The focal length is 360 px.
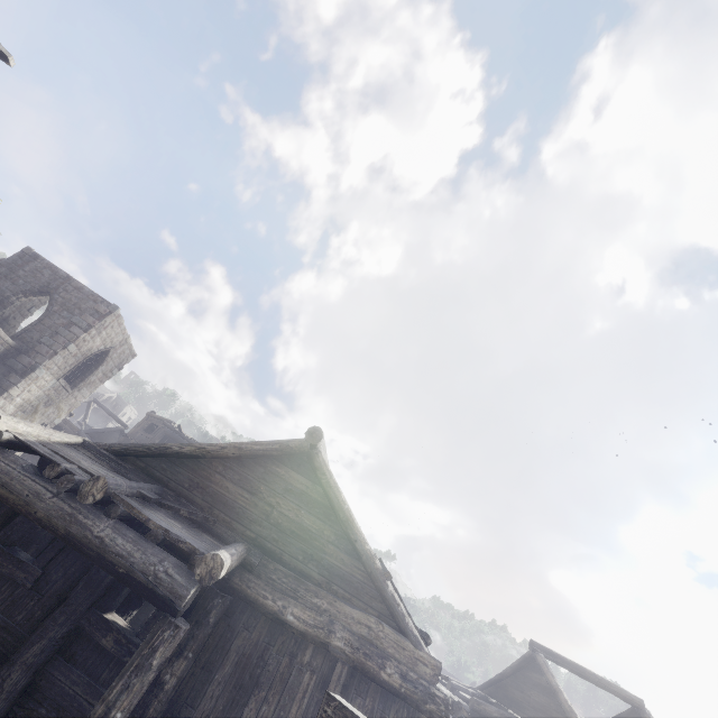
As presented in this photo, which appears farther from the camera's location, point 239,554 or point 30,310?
point 30,310

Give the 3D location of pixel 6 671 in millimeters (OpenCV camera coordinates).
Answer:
(-5551, 4916, 5648)

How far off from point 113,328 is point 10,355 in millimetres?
4704

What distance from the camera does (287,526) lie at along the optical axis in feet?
25.9

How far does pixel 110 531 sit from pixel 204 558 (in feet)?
4.87

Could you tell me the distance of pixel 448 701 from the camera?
669 centimetres

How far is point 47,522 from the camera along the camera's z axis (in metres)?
5.36

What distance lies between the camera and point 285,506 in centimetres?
808

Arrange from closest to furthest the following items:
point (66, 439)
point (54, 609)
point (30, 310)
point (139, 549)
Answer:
point (139, 549) → point (54, 609) → point (66, 439) → point (30, 310)

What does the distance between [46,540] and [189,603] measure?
5819 mm

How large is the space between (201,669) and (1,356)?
18.5 m

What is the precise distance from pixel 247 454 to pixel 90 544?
3.43 meters

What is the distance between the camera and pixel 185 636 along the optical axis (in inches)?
249

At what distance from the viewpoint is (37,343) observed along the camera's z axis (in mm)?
18094

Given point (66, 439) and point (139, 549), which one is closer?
point (139, 549)

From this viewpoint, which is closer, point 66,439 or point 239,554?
point 239,554

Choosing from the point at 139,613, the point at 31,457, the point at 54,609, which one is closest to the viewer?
the point at 54,609

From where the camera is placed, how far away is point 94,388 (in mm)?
23172

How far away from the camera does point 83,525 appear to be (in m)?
5.37

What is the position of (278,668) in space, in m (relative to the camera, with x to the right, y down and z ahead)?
(-1.46, 5.64, 6.55)

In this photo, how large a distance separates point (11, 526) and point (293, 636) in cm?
583

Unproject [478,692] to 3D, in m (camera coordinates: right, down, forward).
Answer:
(5.94, 16.60, 17.86)

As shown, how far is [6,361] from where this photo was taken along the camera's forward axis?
17234 mm
